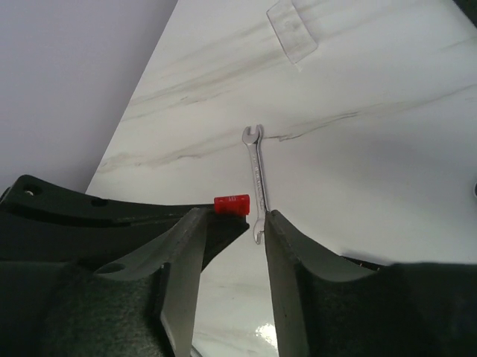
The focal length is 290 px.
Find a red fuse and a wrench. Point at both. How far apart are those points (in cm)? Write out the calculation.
Red fuse: at (231, 204), depth ~ 15.9 cm
Wrench: at (252, 140), depth ~ 38.5 cm
Gap across the image ~ 6.8 cm
Depth gap = 38.5 - 15.9 = 22.6 cm
Distance = sqrt(gap across the image**2 + depth gap**2) = sqrt(6.8**2 + 22.6**2) = 23.6 cm
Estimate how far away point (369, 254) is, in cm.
27.3
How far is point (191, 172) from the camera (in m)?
0.438
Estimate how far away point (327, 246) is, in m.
0.296
